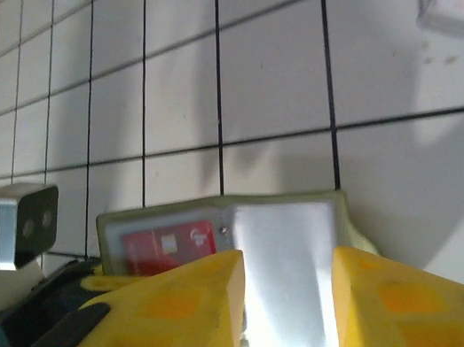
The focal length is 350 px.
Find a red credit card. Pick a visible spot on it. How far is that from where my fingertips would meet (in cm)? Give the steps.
Where the fingertips would meet: at (286, 267), depth ≈ 9.3 cm
Red credit card: at (158, 250), depth ≈ 20.8 cm
Forward = object depth - fingertip depth = 20.8 - 9.3 = 11.5 cm
Right of the fingertips ≈ -7.4 cm
Down from the fingertips ≈ 3.3 cm
Straight-line distance = √(forward² + right² + down²) = √(11.5² + (-7.4)² + 3.3²) = 14.1 cm
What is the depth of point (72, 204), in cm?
40.1
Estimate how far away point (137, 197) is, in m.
0.338
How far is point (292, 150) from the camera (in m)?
0.248
